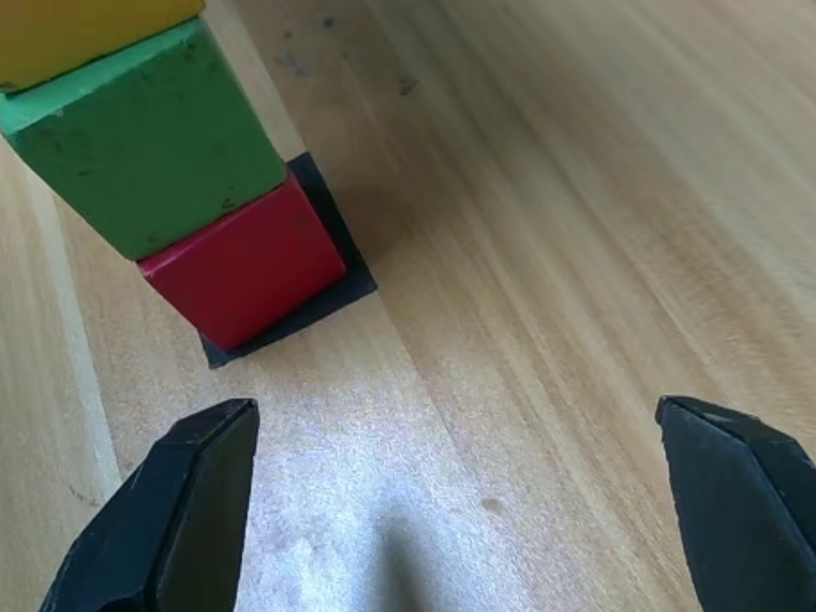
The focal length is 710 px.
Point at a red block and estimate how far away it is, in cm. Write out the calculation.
Pixel: (248, 270)
Edge pixels: (178, 310), (323, 224)
Apparent size = sqrt((323 - 178)^2 + (310 - 224)^2) = 169 px
Physical size: about 4.0 cm
Depth = focal length * physical size / apparent size = 710 * 4.0 / 169 = 16.8 cm
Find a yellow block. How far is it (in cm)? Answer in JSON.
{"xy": [65, 11], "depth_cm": 11.3}
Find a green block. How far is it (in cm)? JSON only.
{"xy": [146, 144], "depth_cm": 13.0}
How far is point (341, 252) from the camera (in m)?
0.192
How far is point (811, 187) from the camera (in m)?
0.165
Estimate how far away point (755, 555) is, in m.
0.091
